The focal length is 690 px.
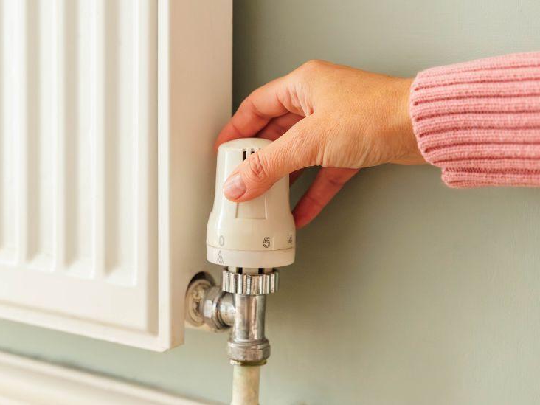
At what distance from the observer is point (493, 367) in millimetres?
544

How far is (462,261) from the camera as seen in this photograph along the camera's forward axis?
1.80 ft

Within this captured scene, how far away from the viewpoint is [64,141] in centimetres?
57

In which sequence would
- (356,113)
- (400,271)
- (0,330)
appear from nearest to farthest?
1. (356,113)
2. (400,271)
3. (0,330)

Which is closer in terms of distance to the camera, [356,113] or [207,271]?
[356,113]

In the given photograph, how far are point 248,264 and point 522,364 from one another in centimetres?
22

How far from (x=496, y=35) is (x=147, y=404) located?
455mm

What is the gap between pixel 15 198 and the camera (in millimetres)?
613

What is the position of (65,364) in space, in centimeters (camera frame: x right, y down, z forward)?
(-22, 18, 74)

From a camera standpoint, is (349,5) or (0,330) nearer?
(349,5)

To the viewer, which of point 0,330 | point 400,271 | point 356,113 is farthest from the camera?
point 0,330

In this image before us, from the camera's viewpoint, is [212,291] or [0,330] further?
[0,330]

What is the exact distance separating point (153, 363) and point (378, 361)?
9.3 inches

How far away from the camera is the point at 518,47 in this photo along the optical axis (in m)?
0.52

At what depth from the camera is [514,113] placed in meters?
0.43

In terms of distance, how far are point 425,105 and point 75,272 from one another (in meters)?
0.32

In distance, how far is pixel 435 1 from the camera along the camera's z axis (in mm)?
541

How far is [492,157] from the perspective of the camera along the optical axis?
444 millimetres

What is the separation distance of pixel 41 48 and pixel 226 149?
19 cm

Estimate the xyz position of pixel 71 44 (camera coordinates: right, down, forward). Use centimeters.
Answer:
(-16, -13, 56)

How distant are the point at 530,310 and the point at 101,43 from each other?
1.27ft

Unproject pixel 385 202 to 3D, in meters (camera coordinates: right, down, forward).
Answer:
(0.09, 0.00, 0.57)

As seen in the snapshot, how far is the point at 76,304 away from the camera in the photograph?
1.90 feet
